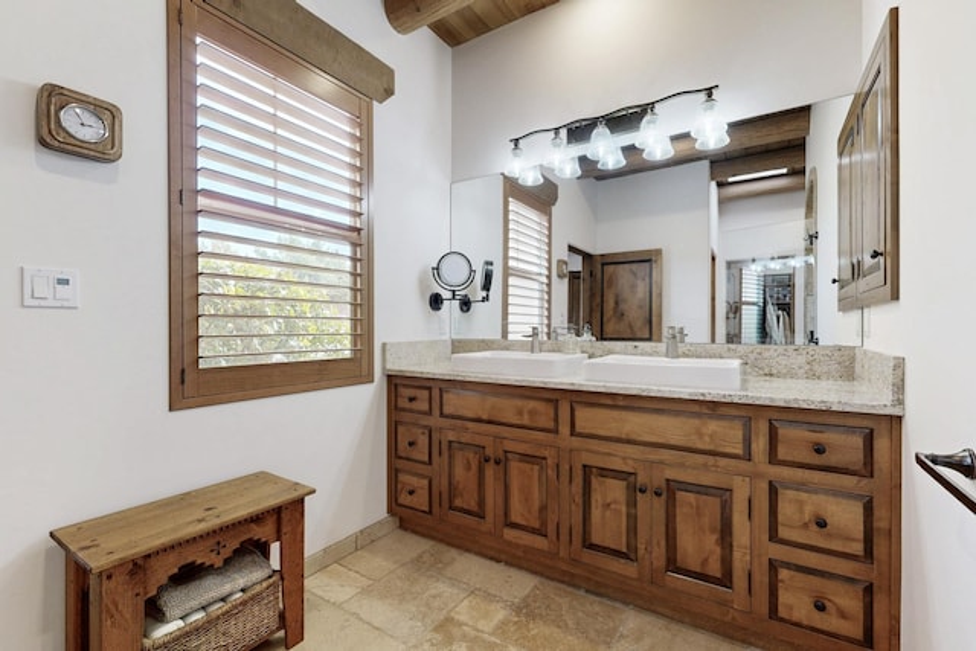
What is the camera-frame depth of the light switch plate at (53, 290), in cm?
131.2
